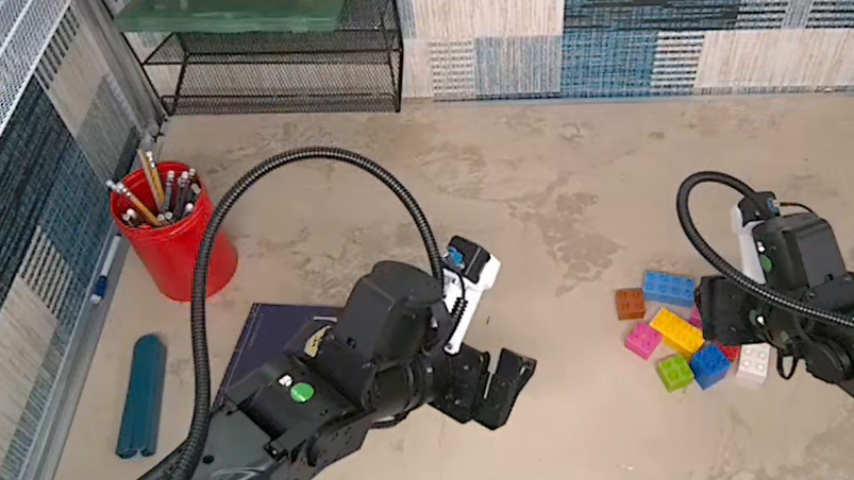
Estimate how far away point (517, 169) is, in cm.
115.7
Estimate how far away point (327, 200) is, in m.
1.126
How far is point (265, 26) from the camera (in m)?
0.956
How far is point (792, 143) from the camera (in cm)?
120.5
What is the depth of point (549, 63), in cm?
122.9
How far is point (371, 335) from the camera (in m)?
0.577
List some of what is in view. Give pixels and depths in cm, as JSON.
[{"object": "black wire shelf rack", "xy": [323, 29], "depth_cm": 96.2}]
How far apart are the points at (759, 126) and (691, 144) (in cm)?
10.7
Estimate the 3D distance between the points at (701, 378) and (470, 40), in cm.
57.6
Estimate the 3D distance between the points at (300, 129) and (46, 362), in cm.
45.3
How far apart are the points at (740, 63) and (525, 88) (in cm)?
33.1
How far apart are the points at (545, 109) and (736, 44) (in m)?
0.303
